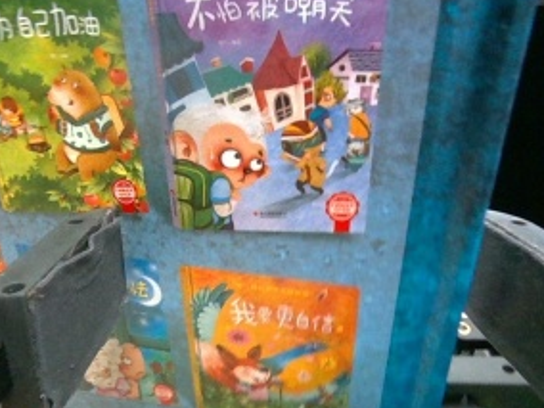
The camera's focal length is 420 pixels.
In this picture, how far from the camera is the spot at pixel (414, 56)? Reply in plain English. -> Somewhere near 9.0 cm.
What is the distance between the camera and the spot at pixel (181, 347)? Reply in plain English. -> I'd estimate 12.6 cm.
Camera-to-spot at pixel (408, 259) range? Reply in plain English. -> Around 10.3 cm.
i need the depth for the spot at pixel (14, 238)
Reply in plain English. -> Approximately 10.3 cm.
Find the distance between the spot at pixel (92, 31) and the camera. Reply in plain English. -> About 8.0 cm from the camera.
I'd like the distance from the camera to the spot at pixel (148, 207). Reply in plain English. -> The depth is 10.0 cm.
Give an estimate of the distance between the spot at pixel (148, 207) and the spot at pixel (408, 259). Reply in plain English. -> ~6.5 cm
